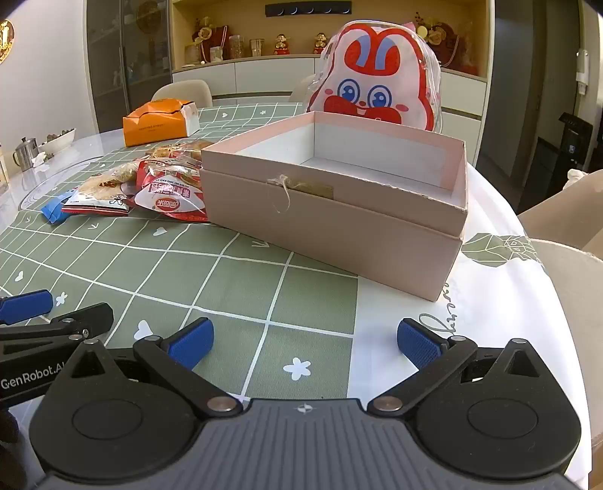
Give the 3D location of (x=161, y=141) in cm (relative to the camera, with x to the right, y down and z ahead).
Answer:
(-30.4, -24.0, 50.3)

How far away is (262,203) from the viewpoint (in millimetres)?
198

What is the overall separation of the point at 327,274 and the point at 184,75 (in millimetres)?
1638

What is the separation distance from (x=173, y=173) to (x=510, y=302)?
1.097ft

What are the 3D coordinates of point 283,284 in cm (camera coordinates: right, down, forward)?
(-1.4, 1.9, 18.1)

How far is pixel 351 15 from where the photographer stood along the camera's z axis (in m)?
1.108

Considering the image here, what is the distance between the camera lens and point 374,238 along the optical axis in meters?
0.167

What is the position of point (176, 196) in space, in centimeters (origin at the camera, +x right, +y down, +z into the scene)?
(-12.4, -5.7, 24.9)

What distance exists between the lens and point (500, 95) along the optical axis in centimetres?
211.4

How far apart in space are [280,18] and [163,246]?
5.449 ft

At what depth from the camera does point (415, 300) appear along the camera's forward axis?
0.170 meters

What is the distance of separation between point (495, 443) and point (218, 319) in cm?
15.1

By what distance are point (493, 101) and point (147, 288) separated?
3.484 meters

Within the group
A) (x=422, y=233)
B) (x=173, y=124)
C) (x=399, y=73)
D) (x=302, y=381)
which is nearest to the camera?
(x=302, y=381)

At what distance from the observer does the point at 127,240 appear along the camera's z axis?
0.222 meters

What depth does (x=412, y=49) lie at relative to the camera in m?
0.299

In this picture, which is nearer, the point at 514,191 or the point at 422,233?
the point at 422,233

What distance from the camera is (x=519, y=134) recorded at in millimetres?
2082

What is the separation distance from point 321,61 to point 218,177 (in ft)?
1.085

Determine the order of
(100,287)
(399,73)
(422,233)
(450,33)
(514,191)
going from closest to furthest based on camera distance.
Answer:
(422,233), (100,287), (399,73), (450,33), (514,191)

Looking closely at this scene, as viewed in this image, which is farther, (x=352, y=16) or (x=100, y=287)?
(x=352, y=16)

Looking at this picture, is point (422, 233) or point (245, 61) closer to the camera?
point (422, 233)

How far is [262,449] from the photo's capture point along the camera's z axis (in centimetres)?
4.1
